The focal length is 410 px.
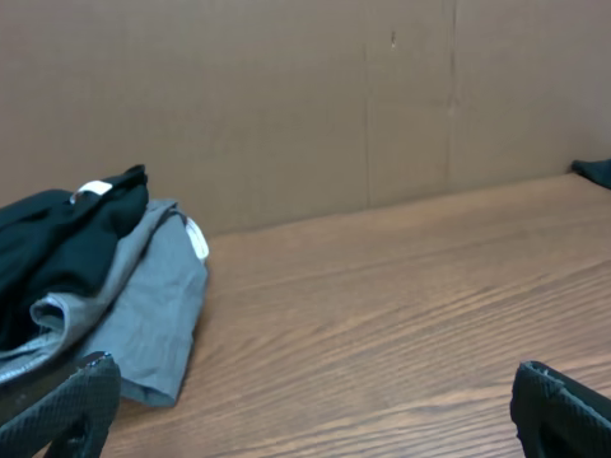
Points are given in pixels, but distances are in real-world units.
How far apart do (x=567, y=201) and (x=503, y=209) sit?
4.03 inches

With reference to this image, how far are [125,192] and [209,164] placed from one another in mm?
175

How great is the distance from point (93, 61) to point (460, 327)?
519 mm

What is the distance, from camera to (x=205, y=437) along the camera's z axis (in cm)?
32.0

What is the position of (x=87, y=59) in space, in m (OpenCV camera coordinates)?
(-0.263, -0.205, 0.505)

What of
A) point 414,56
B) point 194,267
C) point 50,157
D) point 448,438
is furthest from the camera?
point 414,56

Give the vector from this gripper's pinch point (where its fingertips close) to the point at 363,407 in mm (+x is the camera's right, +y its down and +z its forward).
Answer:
(45, 110, 234)

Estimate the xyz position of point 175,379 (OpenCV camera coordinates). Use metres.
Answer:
(-0.110, 0.128, 0.352)

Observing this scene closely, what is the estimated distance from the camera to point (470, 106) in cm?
64.7

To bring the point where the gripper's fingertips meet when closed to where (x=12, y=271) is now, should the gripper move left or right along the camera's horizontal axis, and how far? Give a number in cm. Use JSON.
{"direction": "left", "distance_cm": 21.4}

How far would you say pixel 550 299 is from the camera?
1.386 feet

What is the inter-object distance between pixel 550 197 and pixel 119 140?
0.648 meters

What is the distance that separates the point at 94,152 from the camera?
55.1cm

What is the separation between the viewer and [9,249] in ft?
1.087

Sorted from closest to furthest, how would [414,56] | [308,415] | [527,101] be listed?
[308,415]
[414,56]
[527,101]

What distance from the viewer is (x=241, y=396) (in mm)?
354

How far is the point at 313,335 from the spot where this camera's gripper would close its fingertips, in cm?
32.5

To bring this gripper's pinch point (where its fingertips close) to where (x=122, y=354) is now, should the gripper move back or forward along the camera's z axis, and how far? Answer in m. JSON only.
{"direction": "forward", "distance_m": 0.232}

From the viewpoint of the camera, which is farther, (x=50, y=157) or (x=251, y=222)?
(x=251, y=222)

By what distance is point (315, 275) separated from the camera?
1.678ft

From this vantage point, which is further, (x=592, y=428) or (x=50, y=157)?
(x=50, y=157)

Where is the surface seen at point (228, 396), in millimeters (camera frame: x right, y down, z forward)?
(-66, 144, 355)

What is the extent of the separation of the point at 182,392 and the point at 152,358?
0.047 m

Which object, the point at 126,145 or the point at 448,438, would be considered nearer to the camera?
the point at 448,438

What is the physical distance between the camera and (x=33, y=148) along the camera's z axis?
0.534m

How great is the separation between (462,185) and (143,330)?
1.849 ft

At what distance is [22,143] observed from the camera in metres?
0.529
